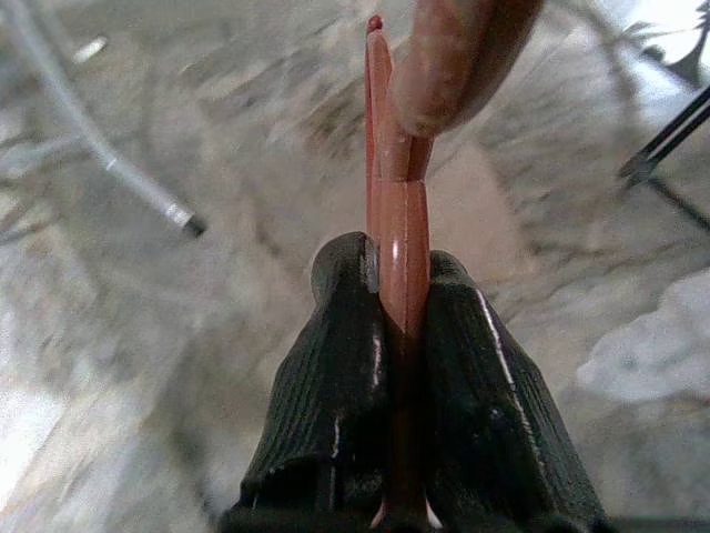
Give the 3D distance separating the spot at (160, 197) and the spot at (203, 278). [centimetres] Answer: 16.7 cm
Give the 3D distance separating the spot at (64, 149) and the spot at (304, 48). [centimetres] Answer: 58.3 cm
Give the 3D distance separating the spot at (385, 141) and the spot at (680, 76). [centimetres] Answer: 137.9 cm
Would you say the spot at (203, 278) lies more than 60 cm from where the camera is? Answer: yes
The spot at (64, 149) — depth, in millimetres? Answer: 920 mm
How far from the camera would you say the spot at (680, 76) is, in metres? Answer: 1.112 m
